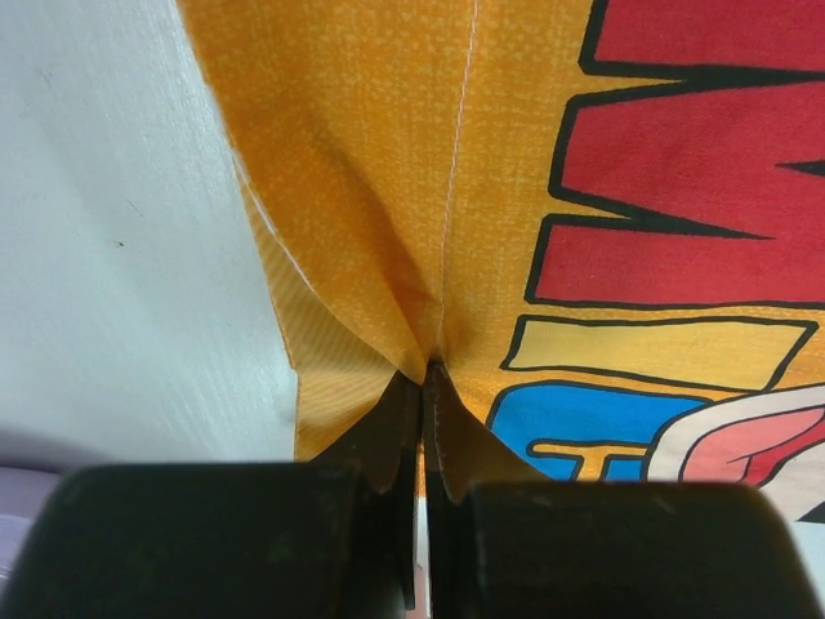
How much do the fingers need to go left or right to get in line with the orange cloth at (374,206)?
0.010 metres to the left

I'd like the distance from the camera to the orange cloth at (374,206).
Approximately 0.103 metres

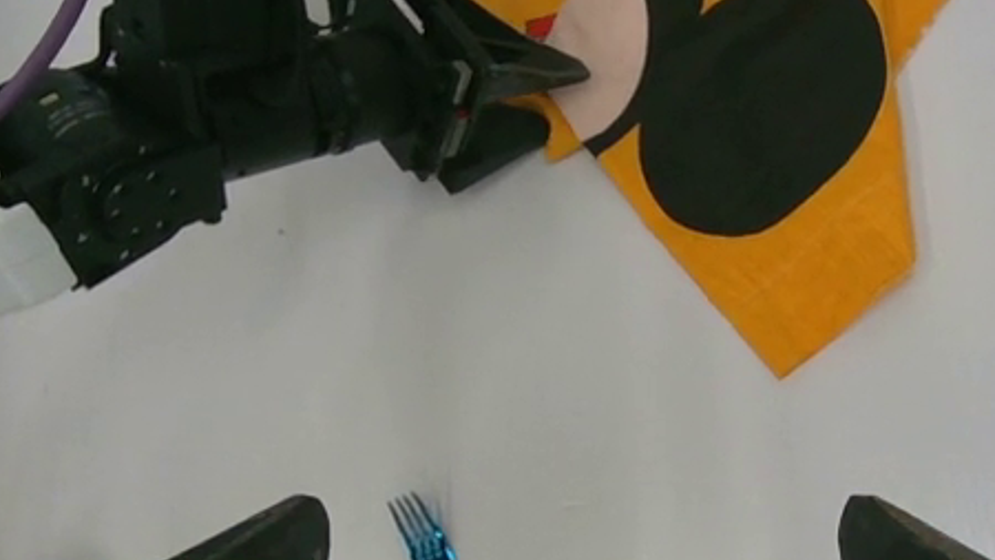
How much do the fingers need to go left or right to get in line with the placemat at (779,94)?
0.106 metres to the right

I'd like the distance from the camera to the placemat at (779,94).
Approximately 0.492 metres

